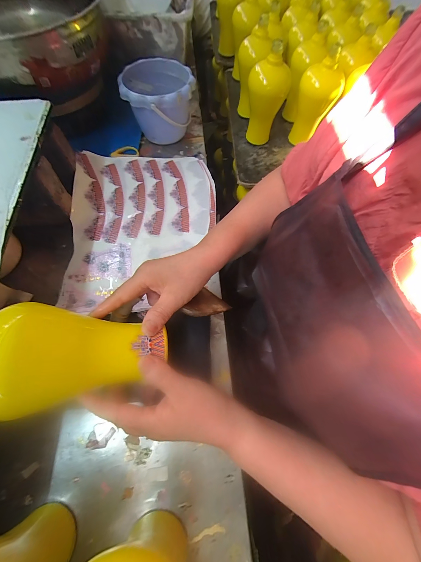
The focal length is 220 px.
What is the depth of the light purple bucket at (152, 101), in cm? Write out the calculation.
Edge pixels: (156, 57), (156, 144)
True size: about 20.4 cm
Apparent size = 144 - 57 = 87 px
Depth = focal length * true size / apparent size = 220 * 20.4 / 87 = 51.6 cm
